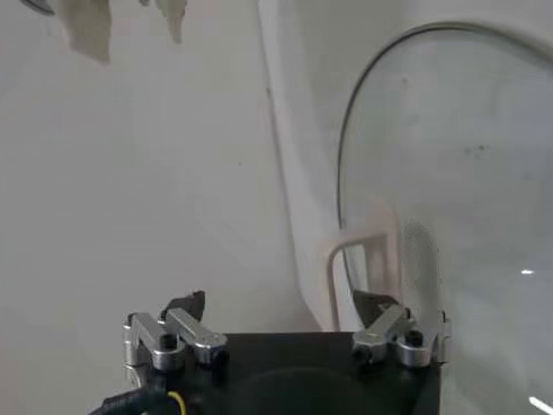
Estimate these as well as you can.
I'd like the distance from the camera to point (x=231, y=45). About 0.582 m
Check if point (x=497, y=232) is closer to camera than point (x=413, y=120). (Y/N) Y
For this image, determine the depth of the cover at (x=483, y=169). About 0.173 m
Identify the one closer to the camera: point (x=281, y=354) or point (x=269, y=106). Point (x=281, y=354)
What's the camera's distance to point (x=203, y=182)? About 0.619 m
